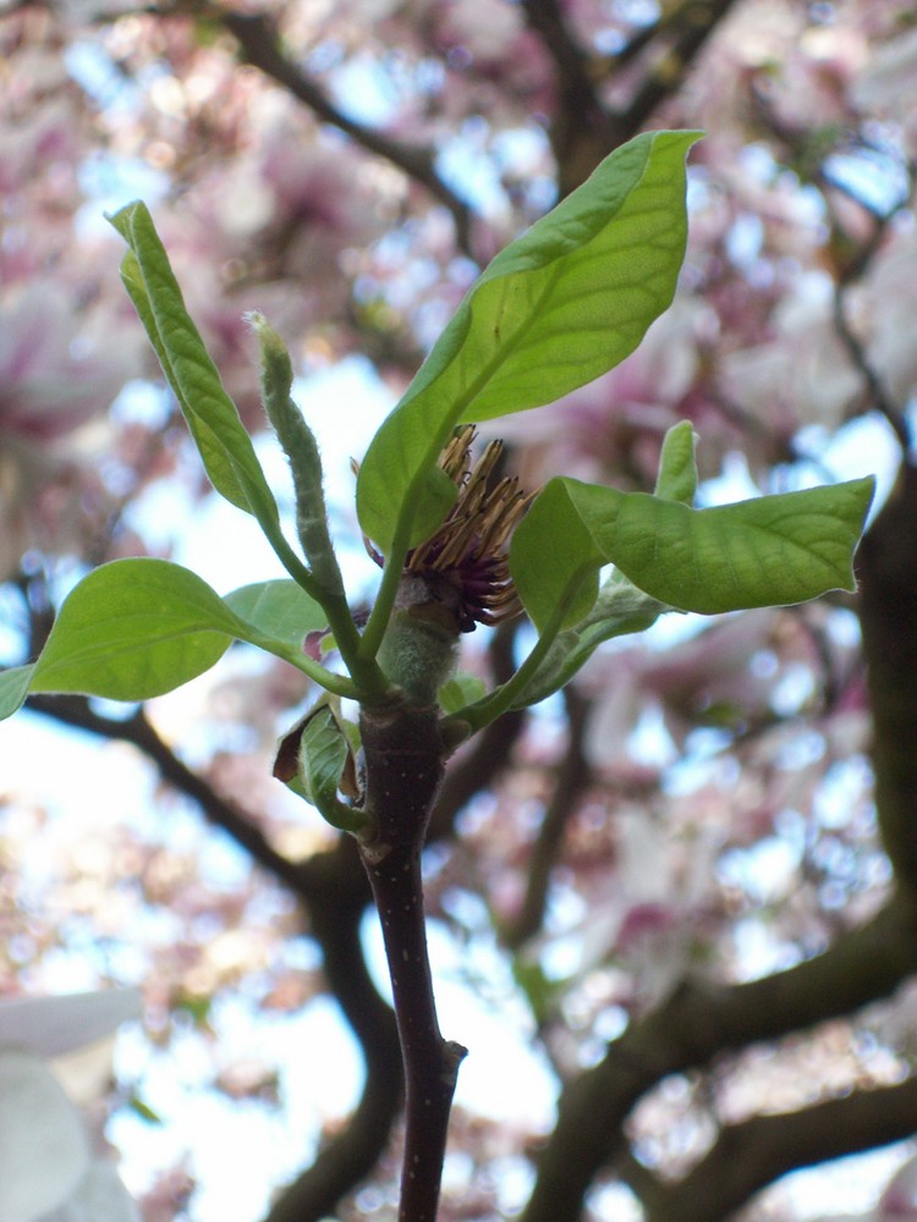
Which one is physically bigger: the green stem at <385, 594>, or the young green leaf at <537, 326>?
=> young green leaf
How long is the fuzzy green bud sheath at <297, 455> please? Measure in centimeters. No need to be exact. Digits only.
=> 3
Distance of the fuzzy green bud sheath at <297, 455> from the lens? Measure in centimeters. No need to be exact. Digits only.
=> 23
